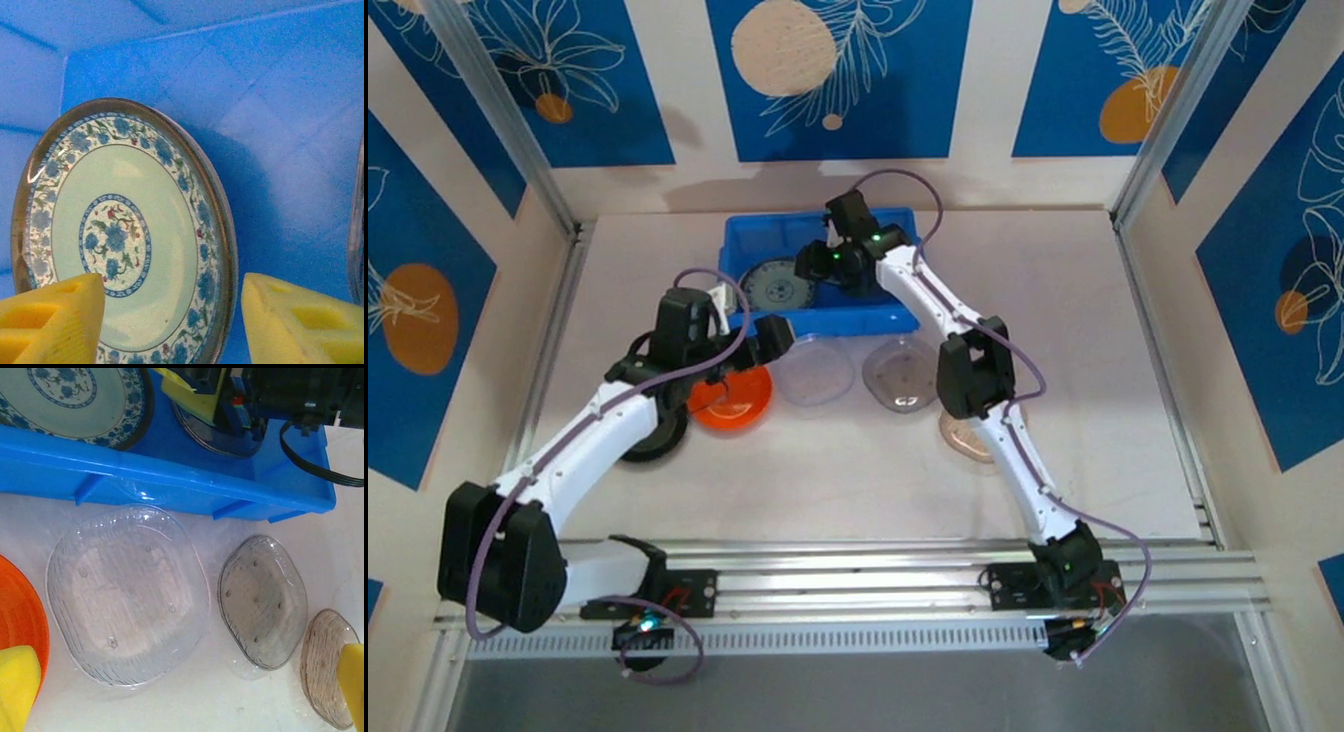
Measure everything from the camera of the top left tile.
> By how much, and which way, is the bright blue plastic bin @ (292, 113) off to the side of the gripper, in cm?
right: 5.0 centimetres
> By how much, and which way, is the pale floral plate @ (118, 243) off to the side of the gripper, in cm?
left: 2.8 centimetres
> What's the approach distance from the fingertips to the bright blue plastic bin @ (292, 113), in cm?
5.7 centimetres
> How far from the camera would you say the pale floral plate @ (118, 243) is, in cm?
15.3 centimetres
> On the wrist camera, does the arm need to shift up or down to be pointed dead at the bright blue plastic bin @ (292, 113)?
up
